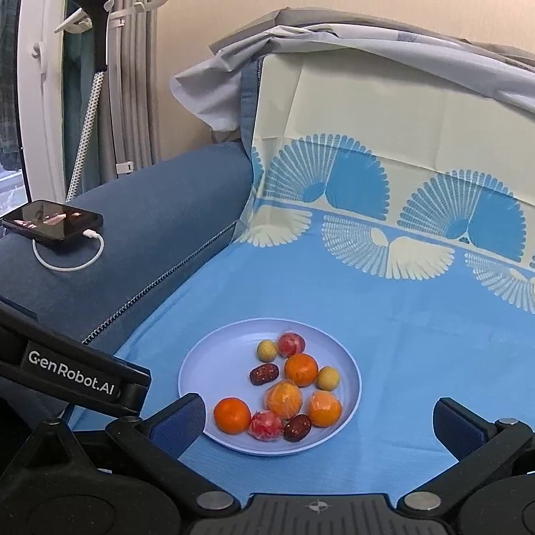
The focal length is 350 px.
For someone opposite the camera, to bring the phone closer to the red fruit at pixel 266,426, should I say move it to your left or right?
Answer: left
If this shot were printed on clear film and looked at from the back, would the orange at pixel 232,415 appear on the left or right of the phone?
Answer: left
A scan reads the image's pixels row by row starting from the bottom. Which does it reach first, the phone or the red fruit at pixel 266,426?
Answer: the red fruit
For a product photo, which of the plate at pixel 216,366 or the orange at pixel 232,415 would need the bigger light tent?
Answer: the plate
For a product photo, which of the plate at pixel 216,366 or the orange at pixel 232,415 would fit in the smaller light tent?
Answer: the orange
